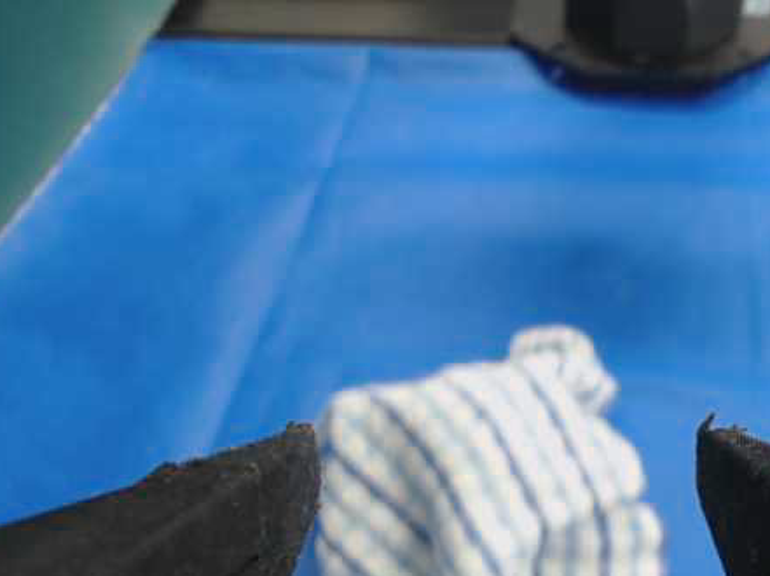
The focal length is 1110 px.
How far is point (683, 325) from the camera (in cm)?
57.4
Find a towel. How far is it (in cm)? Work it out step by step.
Location: (481, 493)
Endpoints: (316, 554), (635, 452)
Apparent size = sqrt((635 - 316)^2 + (554 - 452)^2) = 335 px
Real size: about 13.8 cm
Distance = focal length * real size / apparent size = 1110 * 13.8 / 335 = 45.7 cm
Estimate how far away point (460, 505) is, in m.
0.42
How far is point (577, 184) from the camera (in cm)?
67.6
